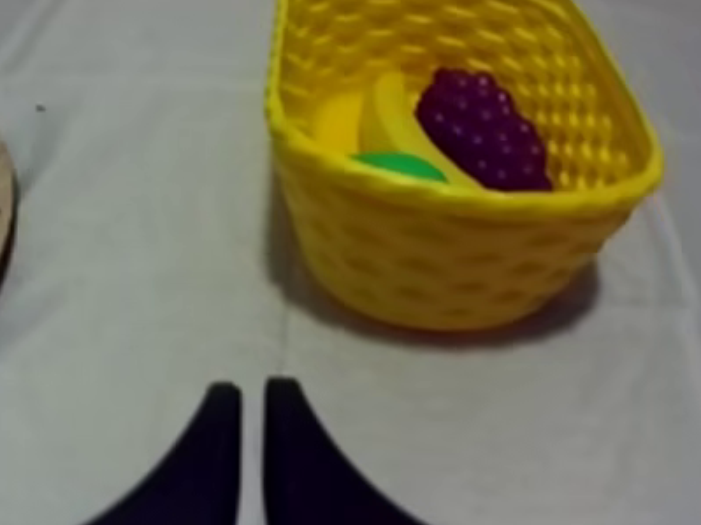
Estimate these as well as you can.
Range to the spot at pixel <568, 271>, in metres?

The distance between the lens and the spot at pixel <568, 271> is 0.299 m.

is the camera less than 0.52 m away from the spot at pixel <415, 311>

yes

